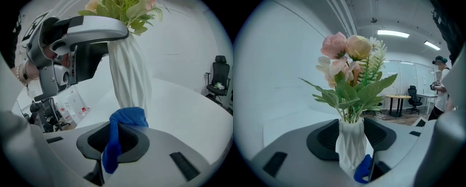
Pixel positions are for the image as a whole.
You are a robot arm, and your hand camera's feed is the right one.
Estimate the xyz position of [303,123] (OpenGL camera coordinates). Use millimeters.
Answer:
(-396, -272, -347)

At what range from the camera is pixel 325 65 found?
7.0cm

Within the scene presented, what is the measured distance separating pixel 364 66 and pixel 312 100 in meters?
0.940

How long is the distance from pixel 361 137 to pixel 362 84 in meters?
0.095

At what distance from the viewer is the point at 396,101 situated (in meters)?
1.980

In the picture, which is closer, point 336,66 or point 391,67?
point 336,66

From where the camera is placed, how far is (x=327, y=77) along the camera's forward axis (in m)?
0.074

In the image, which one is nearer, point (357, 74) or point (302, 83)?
point (357, 74)

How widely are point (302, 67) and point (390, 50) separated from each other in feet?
11.448

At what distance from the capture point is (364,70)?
0.233 ft

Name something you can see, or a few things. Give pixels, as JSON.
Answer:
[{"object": "white faceted vase", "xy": [350, 146]}, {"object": "blue cloth", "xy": [363, 173]}]

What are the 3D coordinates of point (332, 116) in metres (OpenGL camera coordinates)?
(-0.178, -0.246, -0.528)

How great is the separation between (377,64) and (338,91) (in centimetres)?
6.6

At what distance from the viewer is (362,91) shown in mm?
65

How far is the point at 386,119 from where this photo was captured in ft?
5.009

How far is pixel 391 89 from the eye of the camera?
2152 millimetres

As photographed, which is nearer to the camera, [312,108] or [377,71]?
[377,71]

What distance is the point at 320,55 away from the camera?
847 millimetres
